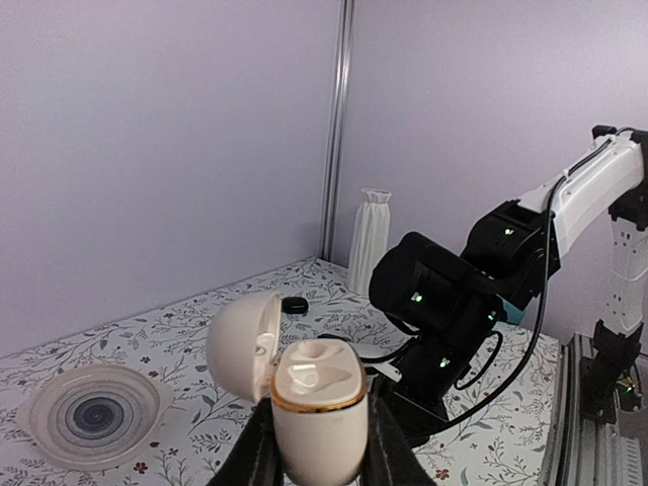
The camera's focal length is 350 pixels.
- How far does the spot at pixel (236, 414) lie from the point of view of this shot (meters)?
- Depth: 0.407 m.
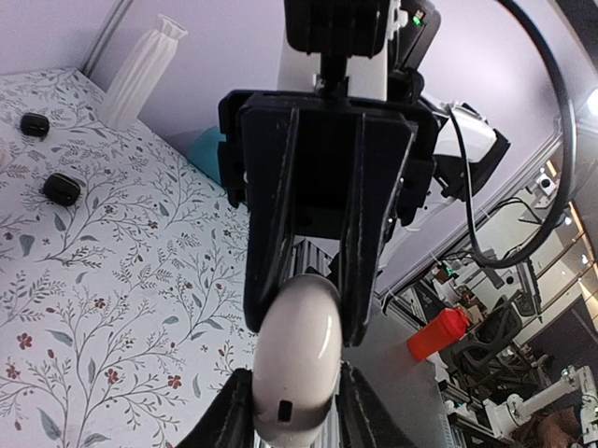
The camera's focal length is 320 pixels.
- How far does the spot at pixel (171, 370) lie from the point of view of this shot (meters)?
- Depth: 0.315 m.
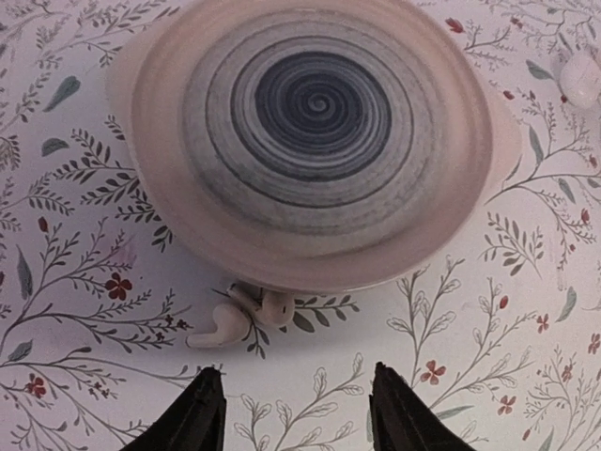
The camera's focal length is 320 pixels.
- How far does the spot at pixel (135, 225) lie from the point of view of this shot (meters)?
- Depth: 0.149 m.
